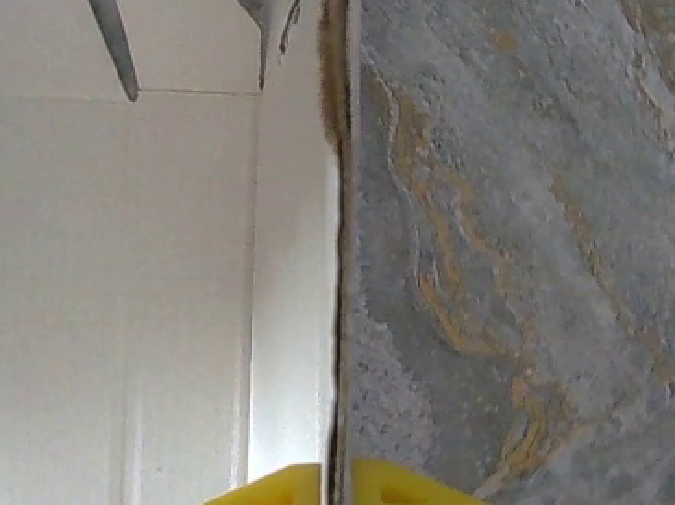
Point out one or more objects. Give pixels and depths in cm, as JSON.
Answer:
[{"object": "paper box", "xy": [12, 300], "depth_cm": 21.0}]

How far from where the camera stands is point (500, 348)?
0.742 feet

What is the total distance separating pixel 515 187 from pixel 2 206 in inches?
6.10

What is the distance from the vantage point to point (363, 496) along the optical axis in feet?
0.267

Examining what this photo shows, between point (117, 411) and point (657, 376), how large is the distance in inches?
6.59

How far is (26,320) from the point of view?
0.690 feet

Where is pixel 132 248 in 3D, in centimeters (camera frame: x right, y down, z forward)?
(-6.1, -0.1, 21.4)

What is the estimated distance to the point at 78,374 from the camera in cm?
21.2

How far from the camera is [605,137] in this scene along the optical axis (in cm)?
22.9

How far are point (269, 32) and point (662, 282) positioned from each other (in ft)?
0.478

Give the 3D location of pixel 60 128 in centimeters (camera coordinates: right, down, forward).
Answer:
(-8.2, -3.7, 21.1)

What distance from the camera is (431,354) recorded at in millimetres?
224

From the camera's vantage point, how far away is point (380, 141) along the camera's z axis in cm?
22.1

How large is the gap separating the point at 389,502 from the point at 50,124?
17.1 cm

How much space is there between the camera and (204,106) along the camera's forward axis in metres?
0.215
